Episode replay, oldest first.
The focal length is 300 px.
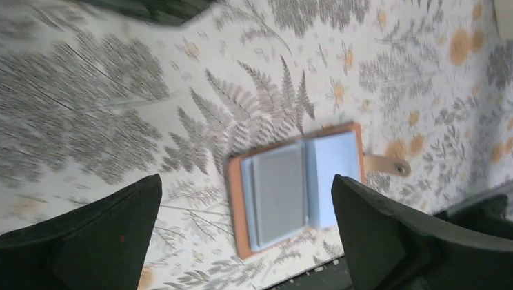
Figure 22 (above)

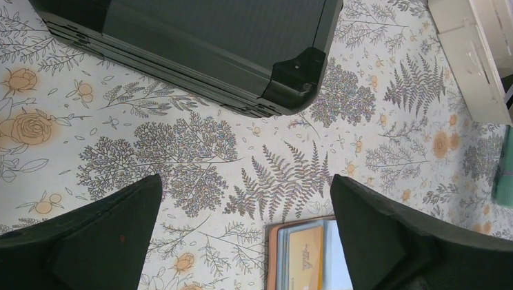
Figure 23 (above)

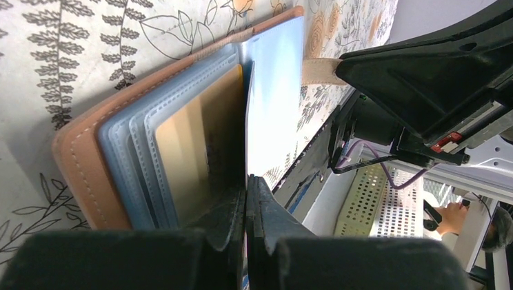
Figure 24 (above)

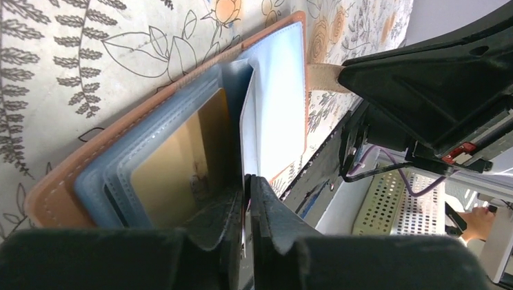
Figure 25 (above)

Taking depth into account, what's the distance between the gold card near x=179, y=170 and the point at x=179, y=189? 0.7 cm
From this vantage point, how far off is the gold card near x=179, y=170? 10.8 cm
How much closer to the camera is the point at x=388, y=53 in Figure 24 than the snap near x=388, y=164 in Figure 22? 13.3 cm
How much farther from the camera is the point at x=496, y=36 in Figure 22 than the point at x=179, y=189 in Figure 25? 31.9 cm
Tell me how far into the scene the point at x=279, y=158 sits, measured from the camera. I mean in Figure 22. 27.4 cm
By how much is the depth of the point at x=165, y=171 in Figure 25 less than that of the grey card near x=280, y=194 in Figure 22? 17.7 cm
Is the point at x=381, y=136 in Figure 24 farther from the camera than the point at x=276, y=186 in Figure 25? yes
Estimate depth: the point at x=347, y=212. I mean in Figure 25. 60.8 cm
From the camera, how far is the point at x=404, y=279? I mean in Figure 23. 8.1 cm
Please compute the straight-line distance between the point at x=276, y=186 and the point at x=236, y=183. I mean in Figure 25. 9.8 cm
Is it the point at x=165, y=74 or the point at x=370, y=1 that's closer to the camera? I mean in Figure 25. the point at x=165, y=74
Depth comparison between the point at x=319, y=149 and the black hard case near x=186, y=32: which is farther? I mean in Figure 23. the point at x=319, y=149
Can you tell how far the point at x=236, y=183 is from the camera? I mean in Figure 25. 13.9 cm
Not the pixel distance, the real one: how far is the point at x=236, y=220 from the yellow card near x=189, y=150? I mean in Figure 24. 3.7 cm
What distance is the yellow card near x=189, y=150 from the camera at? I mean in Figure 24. 11.1 cm
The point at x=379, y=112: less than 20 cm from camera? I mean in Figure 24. no
